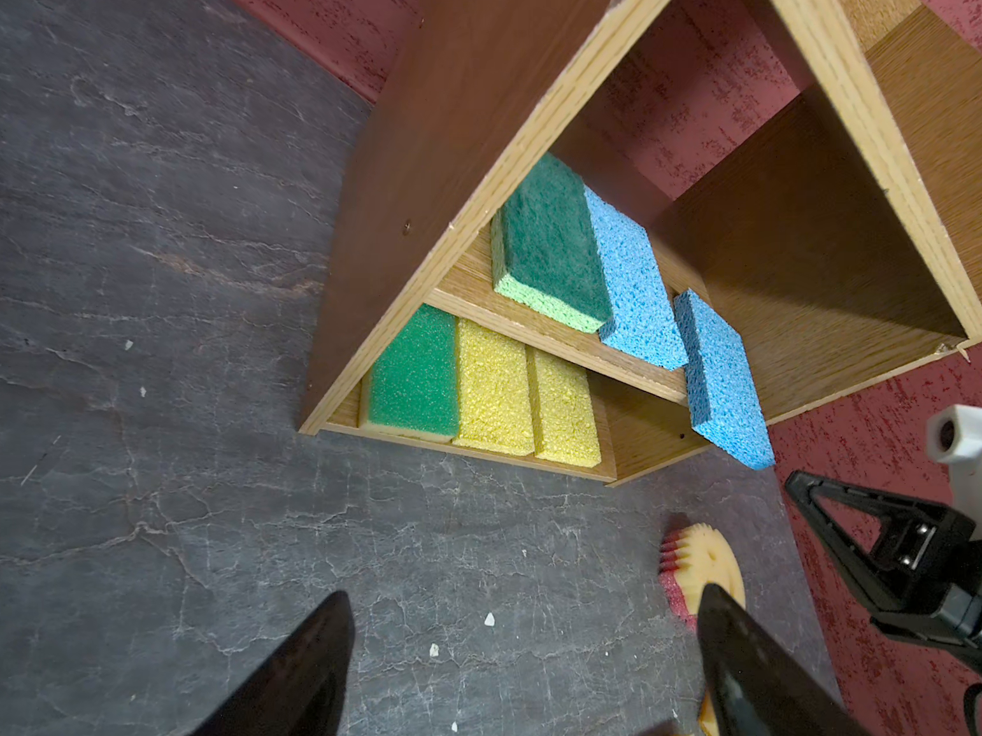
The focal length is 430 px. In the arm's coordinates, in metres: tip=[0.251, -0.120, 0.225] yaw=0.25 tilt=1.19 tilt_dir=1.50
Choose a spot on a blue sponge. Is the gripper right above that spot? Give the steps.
Blue sponge: at (723, 404)
Going straight down, the gripper lands at: (269, 665)
Gap right in the image ≈ 0.208 m
Gap up in the image ≈ 0.141 m
Image right, in the arm's axes = (cos(yaw), sin(yaw)) = (cos(0.25), sin(0.25)) = (0.969, 0.247)
Image up, in the arm's axes = (-sin(yaw), cos(yaw)) = (-0.247, 0.969)
Move = gap right · image right + gap up · image up = 0.208 · (0.969, 0.247) + 0.141 · (-0.247, 0.969) = (0.167, 0.188) m
New position = tip + move = (0.251, -0.120) + (0.167, 0.188) = (0.418, 0.068) m
Length of the move = √(0.167² + 0.188²) = 0.251 m
Lined up (within 0.02 m)? 0.251 ≥ 0.02, so no
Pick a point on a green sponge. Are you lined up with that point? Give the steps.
Green sponge: at (545, 247)
Going straight down, the gripper lands at: (269, 665)
Gap right in the image ≈ 0.038 m
Gap up in the image ≈ 0.167 m
Image right, in the arm's axes = (cos(yaw), sin(yaw)) = (cos(0.25), sin(0.25)) = (0.969, 0.247)
Image up, in the arm's axes = (-sin(yaw), cos(yaw)) = (-0.247, 0.969)
Move = gap right · image right + gap up · image up = 0.038 · (0.969, 0.247) + 0.167 · (-0.247, 0.969) = (-0.004, 0.171) m
New position = tip + move = (0.251, -0.120) + (-0.004, 0.171) = (0.247, 0.051) m
Length of the move = √((-0.004)² + 0.171²) = 0.171 m
Lined up (within 0.02 m)? 0.171 ≥ 0.02, so no
